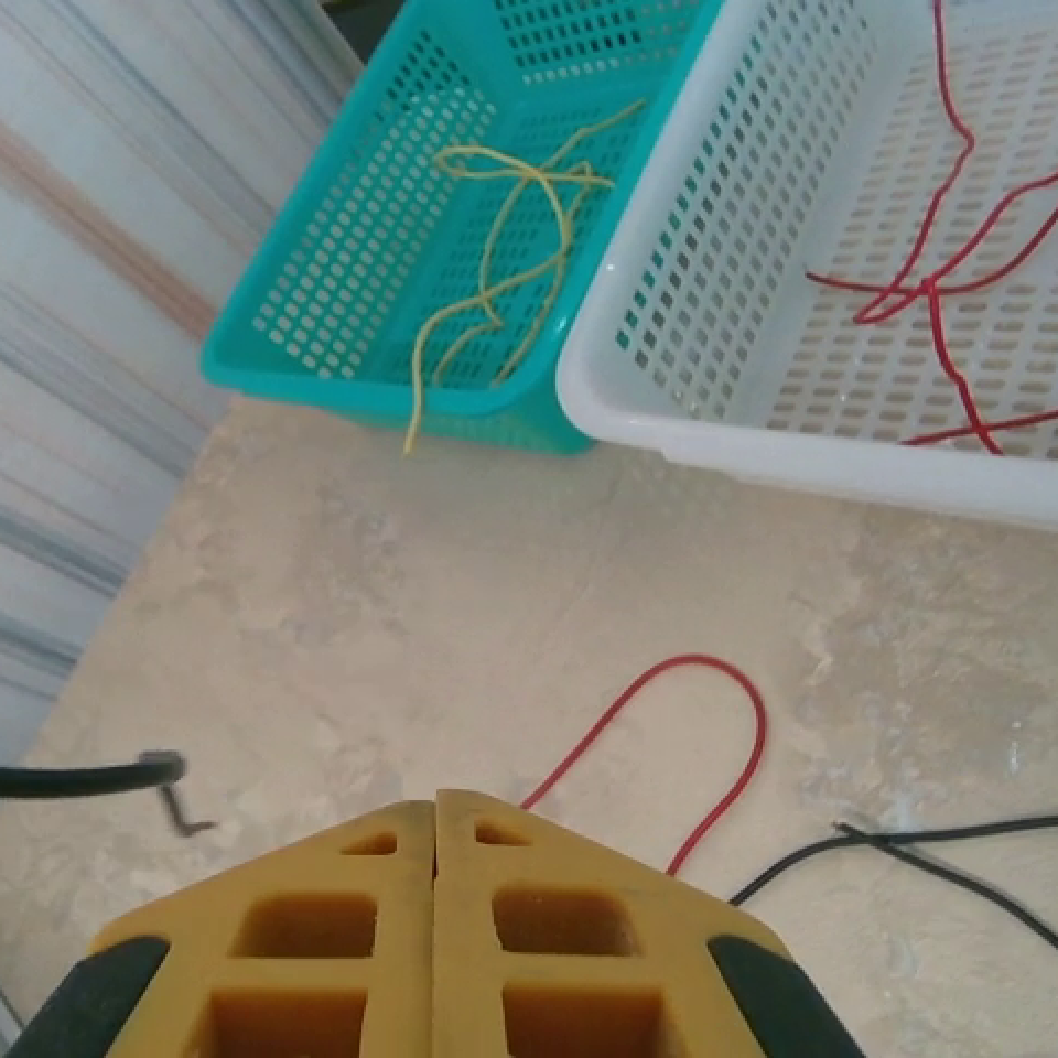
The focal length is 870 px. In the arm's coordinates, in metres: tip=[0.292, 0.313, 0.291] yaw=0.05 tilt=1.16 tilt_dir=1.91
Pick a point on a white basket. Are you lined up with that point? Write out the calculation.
White basket: at (807, 144)
Going straight down, the gripper lands at: (898, 1028)
Offset right in the image ~ 0.071 m, after correcting for the viewing angle (in raw pixels, the point is left of the landing spot)
Offset up in the image ~ 0.377 m
Image right, in the arm's axes = (cos(yaw), sin(yaw)) = (cos(0.05), sin(0.05)) = (0.999, 0.050)
Image up, in the arm's axes = (-sin(yaw), cos(yaw)) = (-0.050, 0.999)
Move = offset right * image right + offset up * image up = 0.071 * (0.999, 0.050) + 0.377 * (-0.050, 0.999) = (0.052, 0.380) m
Goal = tip + move = (0.292, 0.313) + (0.052, 0.380) = (0.344, 0.693) m
Distance to move = sqrt(0.052**2 + 0.380**2) = 0.384 m
Lined up (within 0.02 m)? 0.384 >= 0.02, so no
